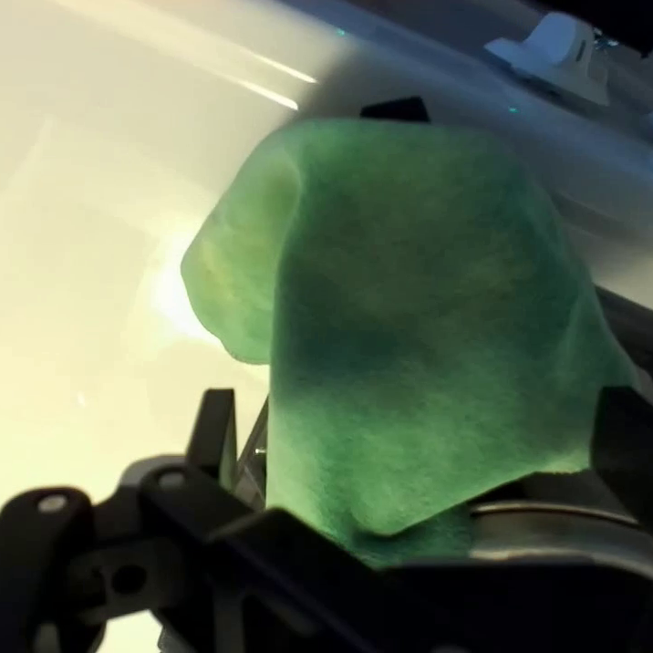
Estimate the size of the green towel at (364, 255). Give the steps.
Physical span ≈ 9.9 cm
Opposite edges: (302, 123), (478, 494)
Span in the image = sqrt((478 - 302)^2 + (494 - 123)^2) = 411 px
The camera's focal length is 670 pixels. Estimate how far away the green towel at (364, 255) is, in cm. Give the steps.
Distance from the camera = focal length * physical span / span in the image = 670 * 9.9 / 411 = 16.1 cm
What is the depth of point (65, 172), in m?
0.247
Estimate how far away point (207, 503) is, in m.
0.108
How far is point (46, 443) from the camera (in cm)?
28.8
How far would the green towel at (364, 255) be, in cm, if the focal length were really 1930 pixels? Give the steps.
Distance from the camera = focal length * physical span / span in the image = 1930 * 9.9 / 411 = 46.5 cm
